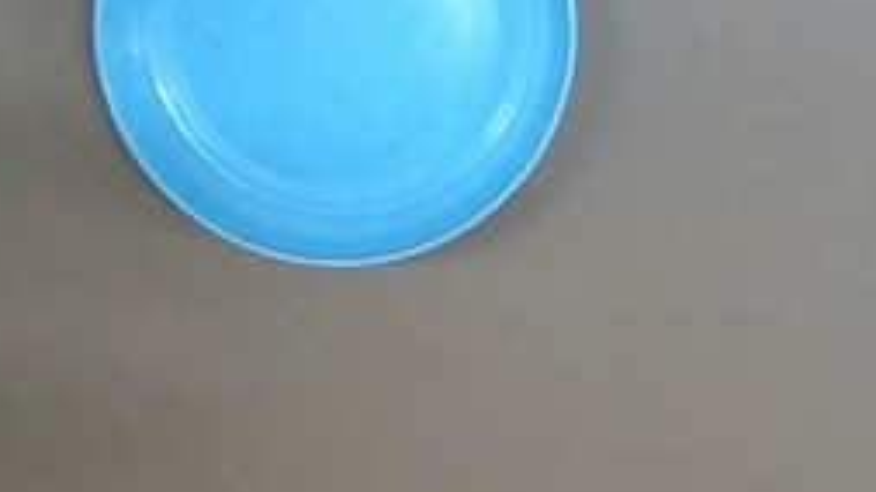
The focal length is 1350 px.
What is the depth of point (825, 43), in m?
0.589
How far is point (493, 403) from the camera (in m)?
0.612
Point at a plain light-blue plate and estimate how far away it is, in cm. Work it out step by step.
Location: (334, 15)
Opposite edges: (95, 27), (576, 27)
Span in pixels = 576 - 95 = 481 px
Real span ≈ 19.9 cm
Depth = focal length · real span / span in pixels = 1350 · 19.9 / 481 = 55.9 cm
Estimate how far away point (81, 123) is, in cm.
57.9
